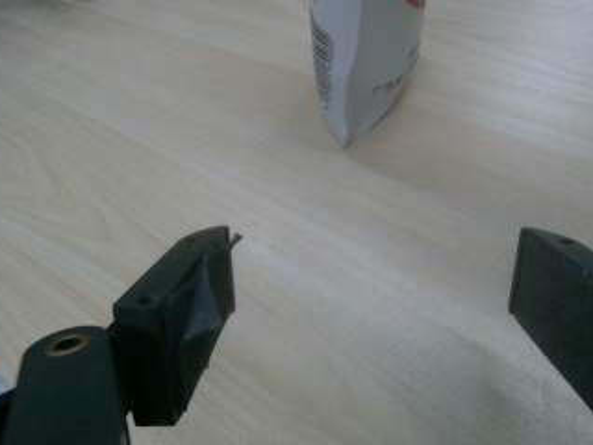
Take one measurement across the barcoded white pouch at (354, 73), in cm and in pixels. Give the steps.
Physical span ≈ 4.0 cm
Edge pixels: (315, 73), (408, 73)
Apparent span = 408 - 315 = 93 px
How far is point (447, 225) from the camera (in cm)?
15.8
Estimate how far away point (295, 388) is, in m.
0.133
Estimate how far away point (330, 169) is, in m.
0.183
